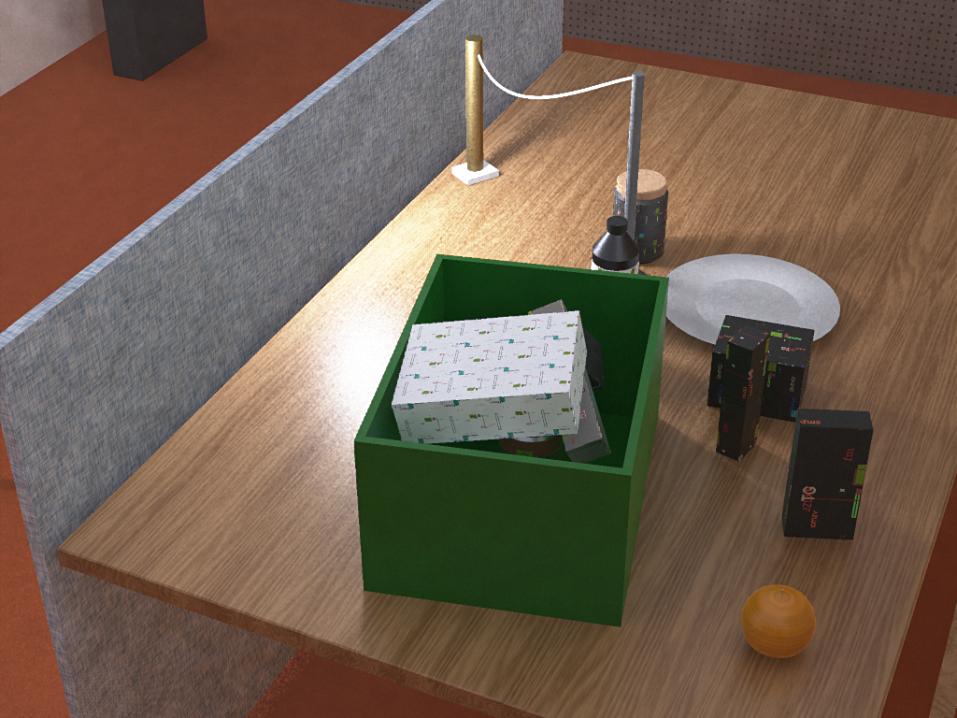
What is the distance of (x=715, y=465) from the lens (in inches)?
75.44

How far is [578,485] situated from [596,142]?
1216 mm

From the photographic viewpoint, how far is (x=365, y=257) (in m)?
2.35

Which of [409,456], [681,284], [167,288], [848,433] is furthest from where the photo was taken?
[681,284]

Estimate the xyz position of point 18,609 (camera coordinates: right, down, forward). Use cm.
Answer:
(-80.8, 43.9, 261.8)

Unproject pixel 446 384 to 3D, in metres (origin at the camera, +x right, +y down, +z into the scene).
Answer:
(-0.036, 0.029, 1.681)

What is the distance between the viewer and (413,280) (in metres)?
2.29

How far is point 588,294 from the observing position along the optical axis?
1.90 meters

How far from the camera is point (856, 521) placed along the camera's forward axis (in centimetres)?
177.9

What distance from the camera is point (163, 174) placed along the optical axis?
3.95 m

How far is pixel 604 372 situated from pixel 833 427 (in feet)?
1.18

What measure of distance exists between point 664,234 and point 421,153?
46.1 centimetres

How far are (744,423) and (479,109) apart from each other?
846 millimetres

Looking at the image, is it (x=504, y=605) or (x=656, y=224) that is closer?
(x=504, y=605)

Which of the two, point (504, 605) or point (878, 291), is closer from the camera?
point (504, 605)

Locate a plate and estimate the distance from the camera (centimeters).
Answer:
(748, 294), 224.2 centimeters

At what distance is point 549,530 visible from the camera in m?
1.62

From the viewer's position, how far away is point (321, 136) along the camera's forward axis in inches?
85.90
